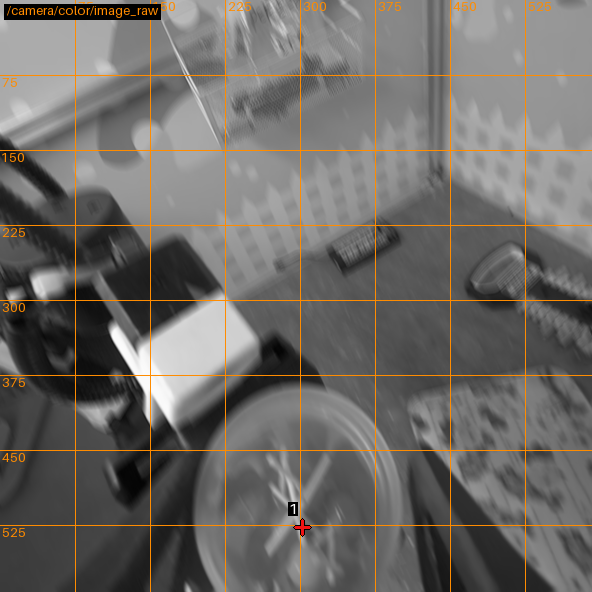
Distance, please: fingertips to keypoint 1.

roughly 1.3cm

